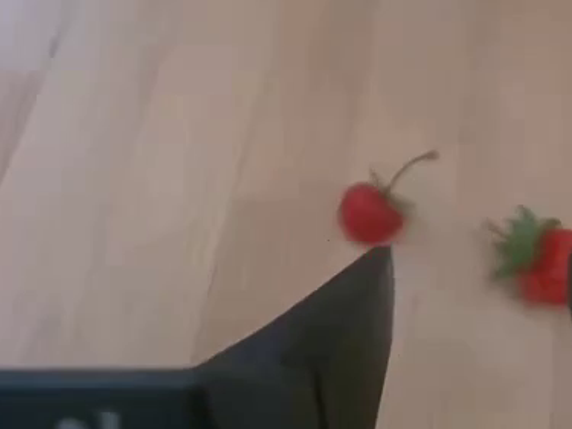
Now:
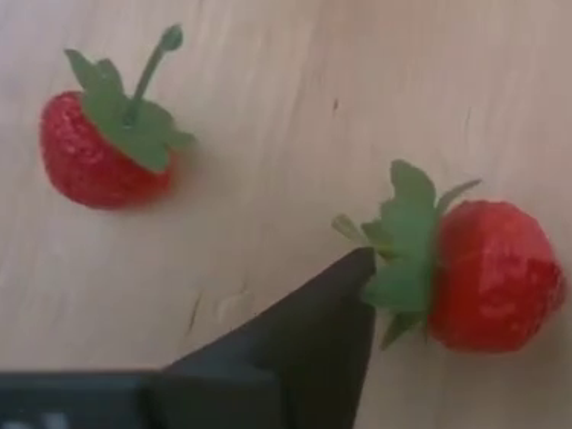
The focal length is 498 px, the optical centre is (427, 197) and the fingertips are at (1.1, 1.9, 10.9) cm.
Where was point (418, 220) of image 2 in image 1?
[530, 230]
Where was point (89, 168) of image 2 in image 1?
[372, 219]
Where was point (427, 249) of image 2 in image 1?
[534, 244]
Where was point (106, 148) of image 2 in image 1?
[383, 209]
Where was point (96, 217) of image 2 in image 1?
[363, 248]
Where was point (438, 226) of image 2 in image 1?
[539, 234]
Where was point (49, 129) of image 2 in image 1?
[351, 200]
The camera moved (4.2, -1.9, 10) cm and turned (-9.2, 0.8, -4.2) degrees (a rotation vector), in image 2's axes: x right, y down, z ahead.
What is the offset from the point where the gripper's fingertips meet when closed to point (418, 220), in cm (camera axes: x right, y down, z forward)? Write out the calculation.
In image 1: (530, 230)
Lens distortion: small
Without the rotation = (530, 230) rotated by (9.2, -0.8, 4.2) degrees = (523, 157)
Shift in x = 523 - 418 = 105 px
Pixels from centre = 523 - 427 = 96 px
Depth = (focal length × move right - pixels from centre × move ahead) / shift = (498 × 4.2 - 96 × 10) / 105 = (2091.6 - 960) / 105 = 1131.6 / 105 = 10.8 cm
Right of the camera = (x - centre x) × depth / focal length = (418 - 427) × 10.8 / 498 = -0.2 cm
Down from the camera = (y - centre y) × depth / focal length = (220 - 197) × 10.8 / 498 = 0.5 cm
From the fingertips = (right, down, depth) - fingertips = (-0.2, 0.5, 10.8) - (1.1, 1.9, 10.9) = (-1.3, -1.4, -0.1) cm
Would the fingertips close on that exact spot? maybe
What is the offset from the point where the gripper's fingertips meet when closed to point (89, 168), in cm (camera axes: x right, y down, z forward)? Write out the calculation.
In image 1: (372, 219)
Lens distortion: small
Without the rotation = (372, 219) rotated by (9.2, -0.8, 4.2) degrees = (366, 134)
Shift in x = 366 - 89 = 277 px
Pixels from centre = 366 - 427 = -61 px
Depth = (focal length × move right - pixels from centre × move ahead) / shift = (498 × 4.2 - (-61) × 10) / 277 = (2091.6 - (-610)) / 277 = 2701.6 / 277 = 9.8 cm
Right of the camera = (x - centre x) × depth / focal length = (89 - 427) × 9.8 / 498 = -6.7 cm
Down from the camera = (y - centre y) × depth / focal length = (168 - 197) × 9.8 / 498 = -0.6 cm
From the fingertips = (right, down, depth) - fingertips = (-6.7, -0.6, 9.8) - (1.1, 1.9, 10.9) = (-7.8, -2.5, -1.1) cm
Would the fingertips close on that exact spot? no
